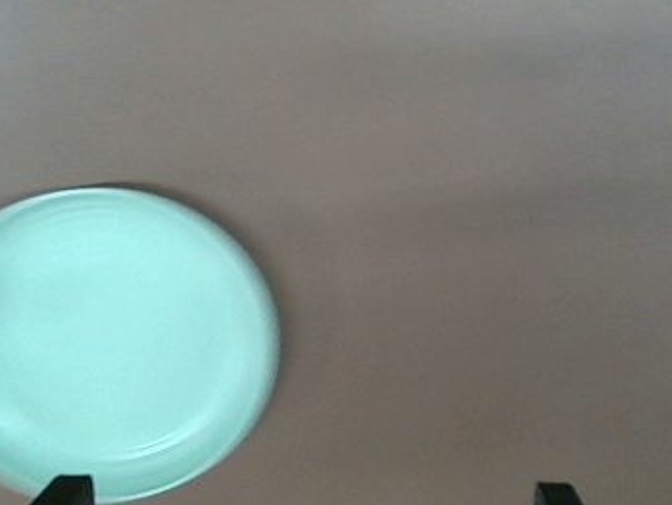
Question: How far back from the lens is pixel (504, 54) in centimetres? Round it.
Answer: 46 centimetres.

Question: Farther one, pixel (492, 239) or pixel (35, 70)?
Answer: Pixel (492, 239).

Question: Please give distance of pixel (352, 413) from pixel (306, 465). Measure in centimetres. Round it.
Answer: 5 centimetres.

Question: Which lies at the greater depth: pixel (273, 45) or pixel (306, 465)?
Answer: Pixel (306, 465).

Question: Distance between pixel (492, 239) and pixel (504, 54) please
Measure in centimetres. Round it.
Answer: 12 centimetres.

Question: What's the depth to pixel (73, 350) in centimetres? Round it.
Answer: 46 centimetres.

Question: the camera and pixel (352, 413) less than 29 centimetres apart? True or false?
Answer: False.

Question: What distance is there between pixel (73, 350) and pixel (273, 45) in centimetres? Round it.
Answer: 22 centimetres.

